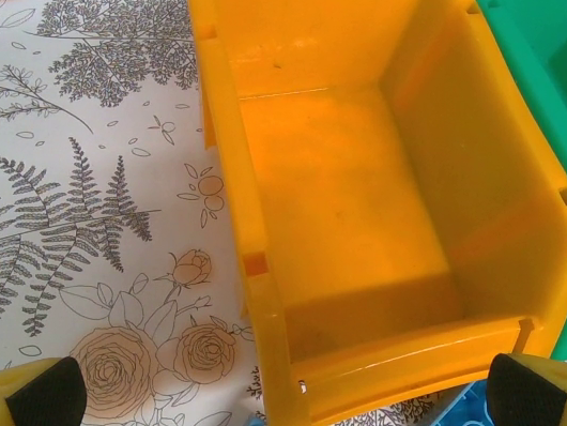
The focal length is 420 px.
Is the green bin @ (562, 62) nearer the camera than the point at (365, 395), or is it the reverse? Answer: The point at (365, 395).
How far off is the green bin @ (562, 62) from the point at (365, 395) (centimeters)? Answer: Approximately 25.6 cm.
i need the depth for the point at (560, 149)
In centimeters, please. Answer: Approximately 15.5 cm.
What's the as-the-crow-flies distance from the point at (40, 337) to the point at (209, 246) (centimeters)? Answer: Approximately 8.4 cm.
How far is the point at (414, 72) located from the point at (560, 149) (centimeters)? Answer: Approximately 9.4 cm.
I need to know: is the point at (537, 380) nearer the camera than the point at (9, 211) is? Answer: Yes.
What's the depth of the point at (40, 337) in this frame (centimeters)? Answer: Approximately 17.9 cm.
